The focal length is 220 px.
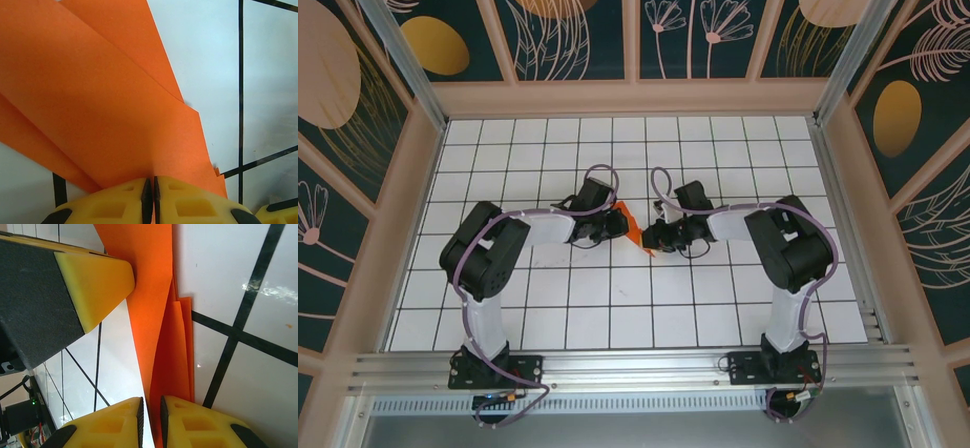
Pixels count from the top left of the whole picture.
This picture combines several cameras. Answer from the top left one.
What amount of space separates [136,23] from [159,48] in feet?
0.045

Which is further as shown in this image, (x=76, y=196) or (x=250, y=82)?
(x=250, y=82)

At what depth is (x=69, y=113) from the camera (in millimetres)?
70

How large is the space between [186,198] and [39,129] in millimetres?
52

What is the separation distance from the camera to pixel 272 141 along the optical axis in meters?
0.145

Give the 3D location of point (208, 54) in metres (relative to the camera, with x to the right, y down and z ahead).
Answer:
(0.030, -0.028, 0.107)

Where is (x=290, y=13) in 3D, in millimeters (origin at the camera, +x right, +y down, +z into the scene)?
(97, -67, 145)

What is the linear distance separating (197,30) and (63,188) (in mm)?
88

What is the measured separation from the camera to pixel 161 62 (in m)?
0.089

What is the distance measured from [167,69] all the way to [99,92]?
0.106 feet

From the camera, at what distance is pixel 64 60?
0.066m

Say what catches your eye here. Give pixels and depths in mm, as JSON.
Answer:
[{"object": "paper", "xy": [94, 89], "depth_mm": 73}]

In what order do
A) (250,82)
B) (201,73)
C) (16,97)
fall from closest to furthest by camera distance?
(16,97), (201,73), (250,82)

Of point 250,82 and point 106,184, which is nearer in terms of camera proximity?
point 106,184

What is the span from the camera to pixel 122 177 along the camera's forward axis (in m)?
0.084

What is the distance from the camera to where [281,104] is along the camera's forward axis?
0.147 meters

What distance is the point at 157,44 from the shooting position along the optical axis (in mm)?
88

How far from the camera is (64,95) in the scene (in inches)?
2.68
